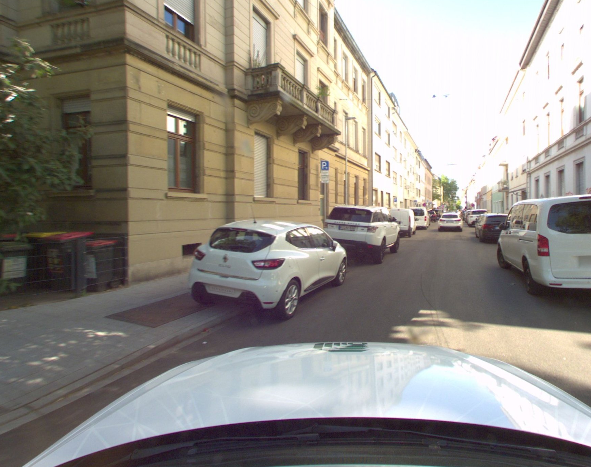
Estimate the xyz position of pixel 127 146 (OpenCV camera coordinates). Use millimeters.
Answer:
(-3373, -1767, 7167)

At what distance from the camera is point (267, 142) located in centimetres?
1150

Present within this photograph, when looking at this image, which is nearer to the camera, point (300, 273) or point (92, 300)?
point (300, 273)

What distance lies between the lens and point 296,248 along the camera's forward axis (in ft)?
18.2

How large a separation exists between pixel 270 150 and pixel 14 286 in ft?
25.0

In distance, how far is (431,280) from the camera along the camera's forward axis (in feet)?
24.0

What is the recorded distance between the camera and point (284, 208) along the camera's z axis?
40.2ft

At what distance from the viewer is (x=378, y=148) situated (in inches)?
1094

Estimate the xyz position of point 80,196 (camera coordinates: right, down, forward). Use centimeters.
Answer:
(-450, -79, 763)

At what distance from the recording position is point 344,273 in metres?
7.77

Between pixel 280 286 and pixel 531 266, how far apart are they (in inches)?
181

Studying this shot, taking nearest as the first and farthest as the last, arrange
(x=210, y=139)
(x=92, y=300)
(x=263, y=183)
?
1. (x=92, y=300)
2. (x=210, y=139)
3. (x=263, y=183)

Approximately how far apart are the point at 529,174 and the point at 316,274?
24464 millimetres

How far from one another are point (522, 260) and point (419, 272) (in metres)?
2.50

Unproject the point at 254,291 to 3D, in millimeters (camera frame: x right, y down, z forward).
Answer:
(-559, 817, 4921)

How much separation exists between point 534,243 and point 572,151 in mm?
13035

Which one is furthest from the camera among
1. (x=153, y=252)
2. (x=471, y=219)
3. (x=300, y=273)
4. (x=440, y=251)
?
(x=471, y=219)

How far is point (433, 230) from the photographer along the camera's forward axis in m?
25.5

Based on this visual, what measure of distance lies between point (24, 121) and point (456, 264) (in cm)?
1013

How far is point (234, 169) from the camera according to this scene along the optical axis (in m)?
9.67

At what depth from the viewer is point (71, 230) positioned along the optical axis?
7746 mm

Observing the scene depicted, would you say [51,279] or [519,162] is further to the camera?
[519,162]

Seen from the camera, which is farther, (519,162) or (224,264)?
(519,162)
